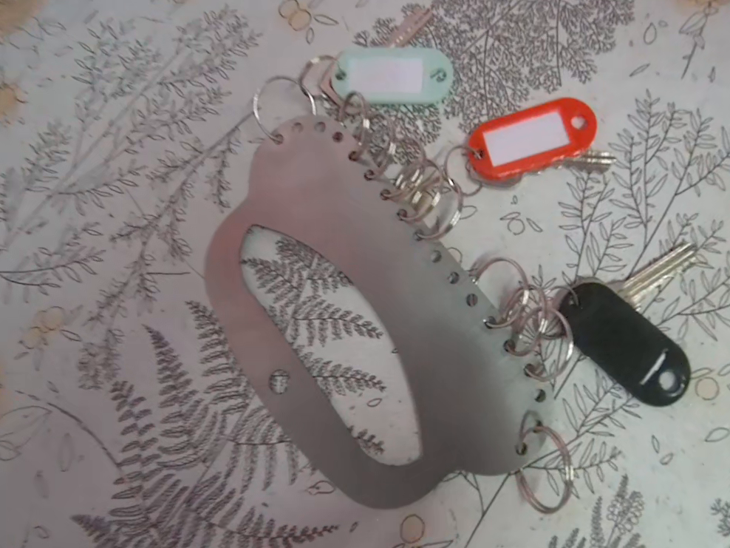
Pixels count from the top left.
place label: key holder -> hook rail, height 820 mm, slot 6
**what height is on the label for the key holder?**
820 mm

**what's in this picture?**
A grey metal key holder with a handle cutout, carrying rings and keys with coloured tags, lying on a surface printed with ferns and leaves.

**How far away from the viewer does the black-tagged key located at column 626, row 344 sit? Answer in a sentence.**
From where the picture was taken, the black-tagged key located at column 626, row 344 is about 14.9 centimeters away.

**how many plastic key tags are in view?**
three

